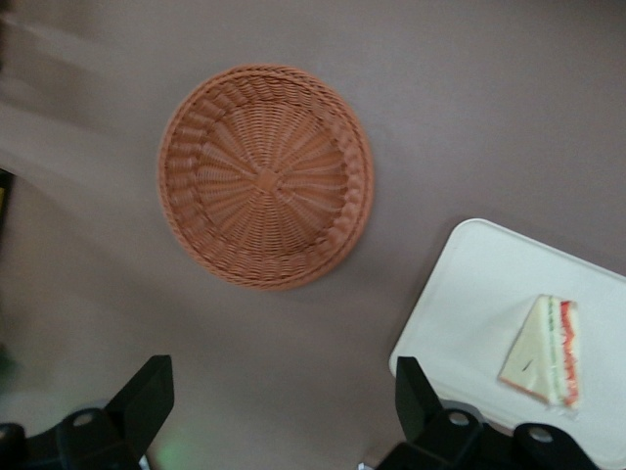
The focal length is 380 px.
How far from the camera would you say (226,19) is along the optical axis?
517mm

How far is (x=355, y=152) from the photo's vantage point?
479 mm

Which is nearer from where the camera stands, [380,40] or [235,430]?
[380,40]

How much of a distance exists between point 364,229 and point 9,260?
59.7 centimetres

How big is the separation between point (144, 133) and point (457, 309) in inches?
20.74

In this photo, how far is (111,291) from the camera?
62.0 cm

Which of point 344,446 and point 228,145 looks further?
point 344,446

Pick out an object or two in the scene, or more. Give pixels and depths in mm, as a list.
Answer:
- tray (470, 293): 535 mm

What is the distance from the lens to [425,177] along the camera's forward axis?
0.52 meters

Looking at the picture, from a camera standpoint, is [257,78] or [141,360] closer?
[257,78]

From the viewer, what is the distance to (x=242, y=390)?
61.9cm

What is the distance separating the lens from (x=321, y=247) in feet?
1.73

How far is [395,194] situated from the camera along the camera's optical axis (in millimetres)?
527

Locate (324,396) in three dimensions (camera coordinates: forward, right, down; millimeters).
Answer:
(600, 14, 247)

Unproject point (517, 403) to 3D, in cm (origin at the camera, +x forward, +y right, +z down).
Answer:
(55.5, 29.8, 24.1)

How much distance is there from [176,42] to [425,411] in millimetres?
581

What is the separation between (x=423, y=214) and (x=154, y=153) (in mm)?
405

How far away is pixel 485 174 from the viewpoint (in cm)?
50.6
